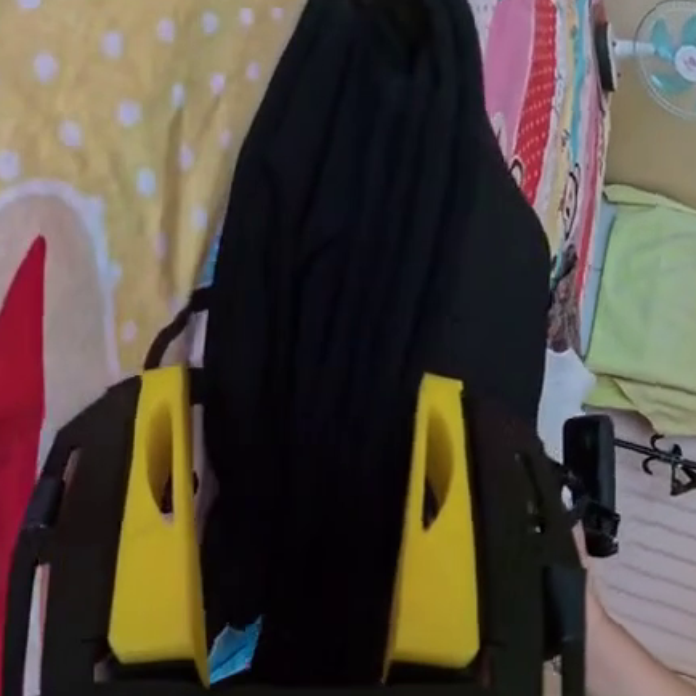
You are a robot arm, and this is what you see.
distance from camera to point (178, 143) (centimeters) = 13.5
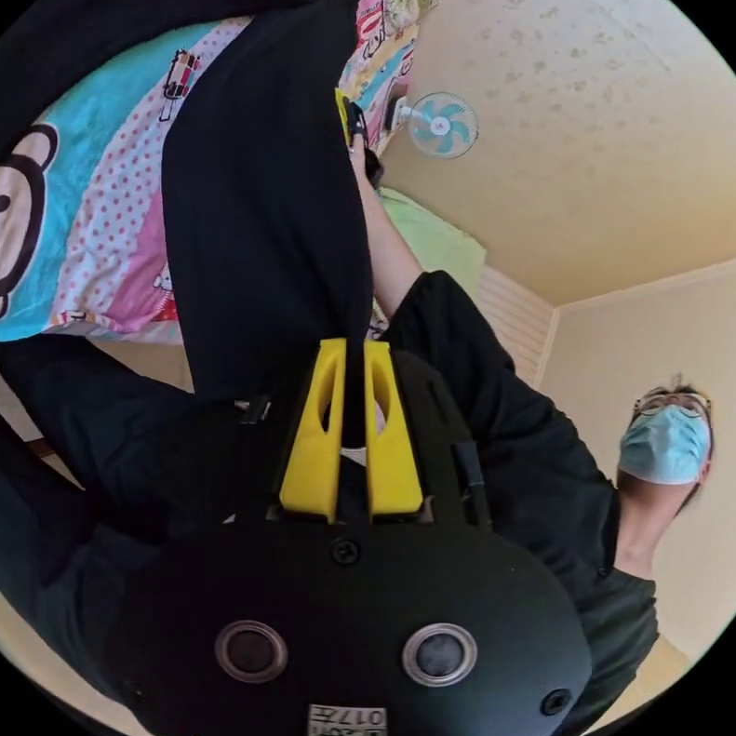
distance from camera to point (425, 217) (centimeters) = 223.8
